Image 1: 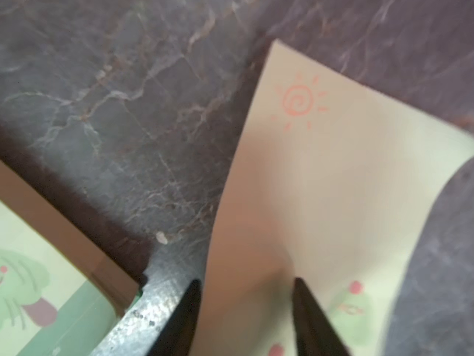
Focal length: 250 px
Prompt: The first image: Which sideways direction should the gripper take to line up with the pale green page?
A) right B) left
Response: A) right

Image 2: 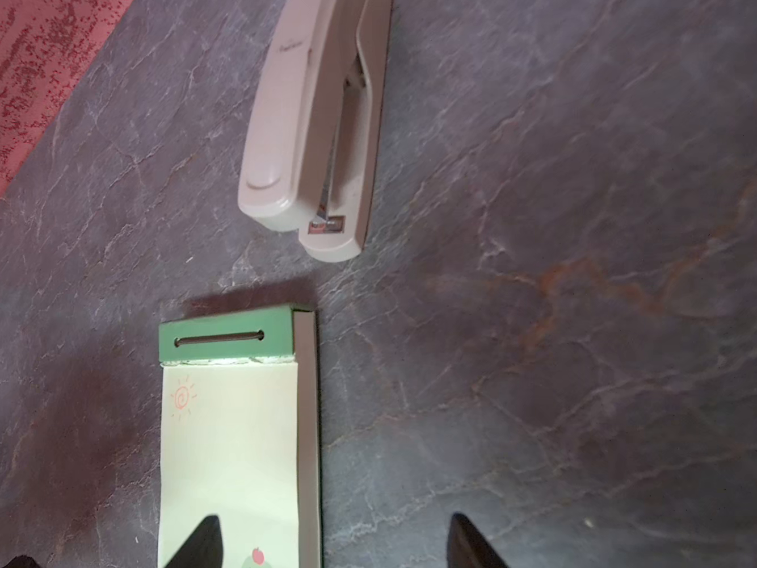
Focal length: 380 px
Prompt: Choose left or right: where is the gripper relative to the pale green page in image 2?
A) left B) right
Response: B) right

